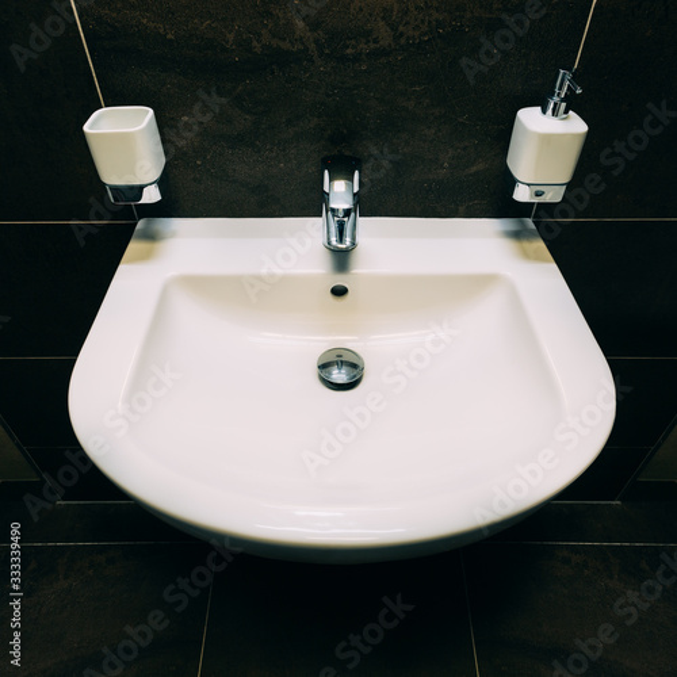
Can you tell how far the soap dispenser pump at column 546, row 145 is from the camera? 96.6 cm.
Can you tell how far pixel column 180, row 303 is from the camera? 104.0 cm.
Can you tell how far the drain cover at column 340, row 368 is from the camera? 102.7 cm.
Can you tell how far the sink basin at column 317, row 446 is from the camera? 94.8 cm.
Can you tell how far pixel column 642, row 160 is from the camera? 106.5 cm.
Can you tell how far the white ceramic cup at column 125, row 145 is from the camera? 95.9 cm.
